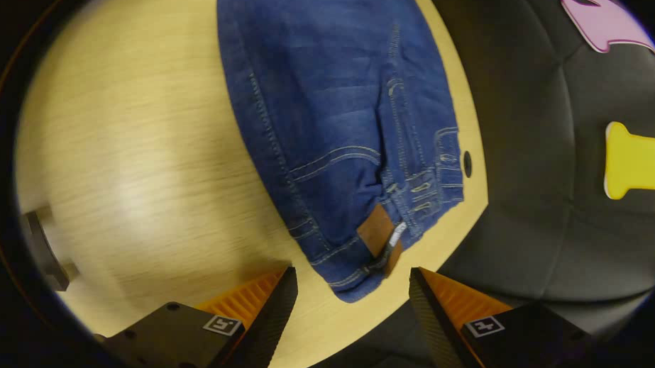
Along the viewing direction, how far away is the point at (x=375, y=298)?
1) 454 millimetres 2) 212 millimetres
2
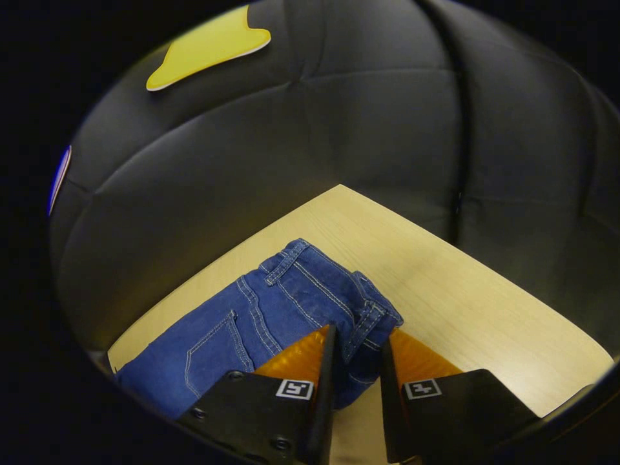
Along the viewing direction, how far away is the point at (x=192, y=216)?
1) 276 millimetres 2) 169 millimetres
1
